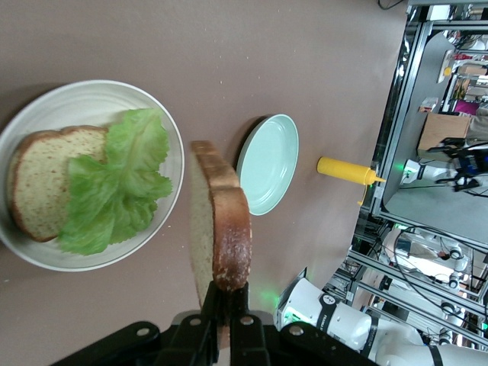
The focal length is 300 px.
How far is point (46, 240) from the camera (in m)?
0.283
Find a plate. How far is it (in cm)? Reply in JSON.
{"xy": [92, 102], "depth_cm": 29.1}
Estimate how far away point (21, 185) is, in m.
0.252
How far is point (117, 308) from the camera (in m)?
0.401
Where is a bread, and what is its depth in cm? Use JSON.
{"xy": [38, 192], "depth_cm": 26.5}
